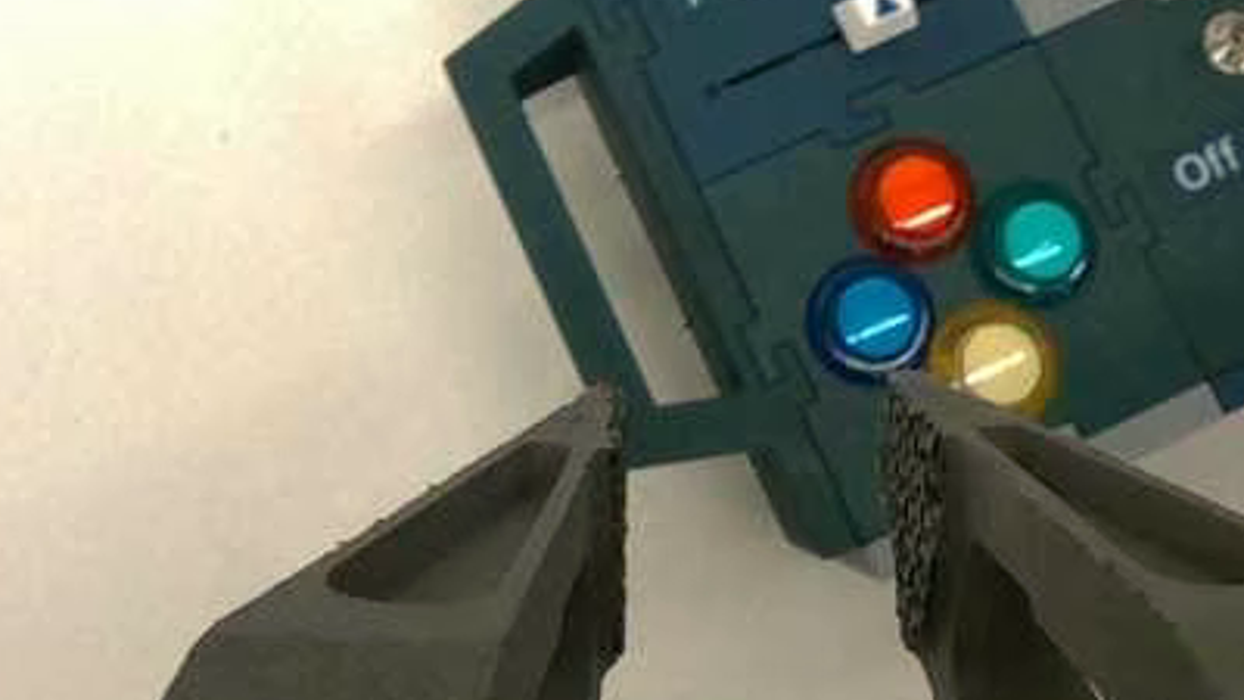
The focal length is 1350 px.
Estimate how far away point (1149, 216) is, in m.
0.348
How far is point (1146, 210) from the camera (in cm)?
34.9
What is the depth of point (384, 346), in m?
0.425
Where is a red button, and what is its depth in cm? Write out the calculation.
Position in the image: (915, 185)
Edge pixels: (850, 200), (971, 200)
Span in pixels = 971 - 850 = 121 px
Actual span ≈ 3.0 cm
Distance from the camera = focal length × actual span / span in pixels = 1350 × 3.0 / 121 = 33.5 cm
